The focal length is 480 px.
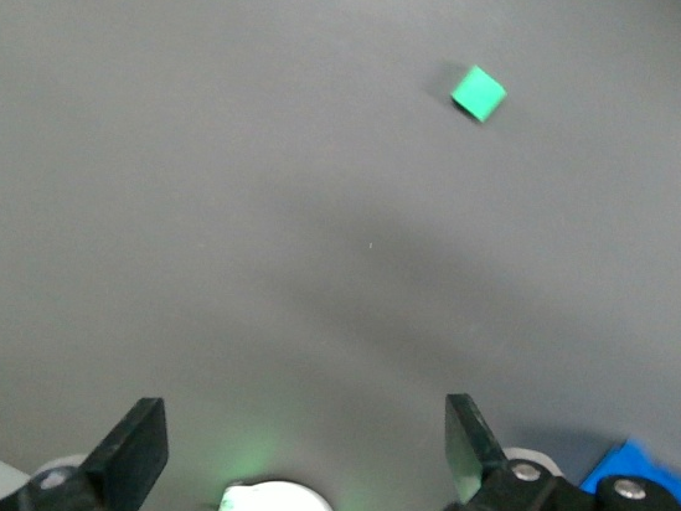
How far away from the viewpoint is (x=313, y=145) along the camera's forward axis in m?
0.53

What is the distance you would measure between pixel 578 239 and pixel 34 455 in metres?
0.83

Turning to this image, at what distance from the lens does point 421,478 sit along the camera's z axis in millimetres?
657

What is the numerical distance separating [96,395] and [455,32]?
2.173ft

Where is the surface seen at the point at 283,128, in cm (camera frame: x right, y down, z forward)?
(-6.3, -14.0, 52.4)

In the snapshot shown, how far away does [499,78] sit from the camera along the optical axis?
480 mm

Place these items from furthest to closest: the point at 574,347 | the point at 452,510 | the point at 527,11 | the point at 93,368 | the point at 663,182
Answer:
the point at 93,368 → the point at 574,347 → the point at 663,182 → the point at 527,11 → the point at 452,510

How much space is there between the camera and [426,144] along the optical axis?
0.51 m

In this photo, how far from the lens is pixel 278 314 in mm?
602

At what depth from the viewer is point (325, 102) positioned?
0.51m

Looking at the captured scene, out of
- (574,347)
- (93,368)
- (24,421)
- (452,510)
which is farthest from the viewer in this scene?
(24,421)

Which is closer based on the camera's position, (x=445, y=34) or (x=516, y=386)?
(x=445, y=34)

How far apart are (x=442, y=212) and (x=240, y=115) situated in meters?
0.25

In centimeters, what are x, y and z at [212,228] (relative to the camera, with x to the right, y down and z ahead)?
(-15.3, -3.2, 57.5)

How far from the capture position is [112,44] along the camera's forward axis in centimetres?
51.7

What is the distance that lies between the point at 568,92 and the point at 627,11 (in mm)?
84

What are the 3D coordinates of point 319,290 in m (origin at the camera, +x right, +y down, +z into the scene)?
(-0.026, 0.042, 0.584)

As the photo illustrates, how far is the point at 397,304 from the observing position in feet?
1.89

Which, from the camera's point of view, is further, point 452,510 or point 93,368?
point 93,368

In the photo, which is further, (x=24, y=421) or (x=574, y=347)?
(x=24, y=421)

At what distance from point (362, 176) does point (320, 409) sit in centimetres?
31.6

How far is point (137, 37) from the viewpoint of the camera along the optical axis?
51.2cm

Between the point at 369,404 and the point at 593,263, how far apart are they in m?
0.32
